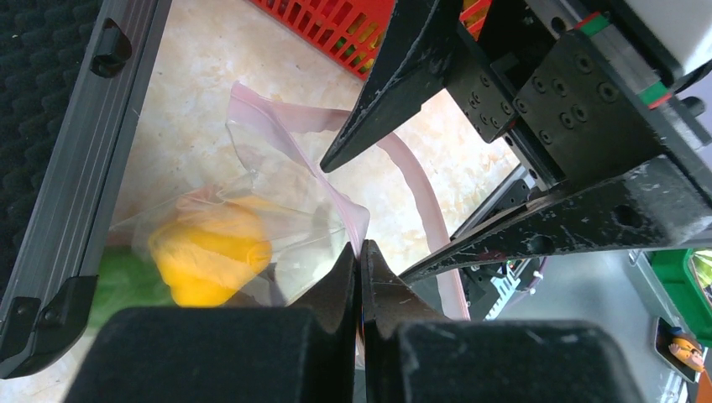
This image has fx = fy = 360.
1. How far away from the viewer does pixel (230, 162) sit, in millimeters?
394 millimeters
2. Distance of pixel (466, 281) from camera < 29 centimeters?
no
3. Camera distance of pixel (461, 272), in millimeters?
507 millimeters
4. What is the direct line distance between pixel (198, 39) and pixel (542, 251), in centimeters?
41.9 centimeters
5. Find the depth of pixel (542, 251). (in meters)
0.129 meters
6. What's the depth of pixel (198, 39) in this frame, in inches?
15.8 inches
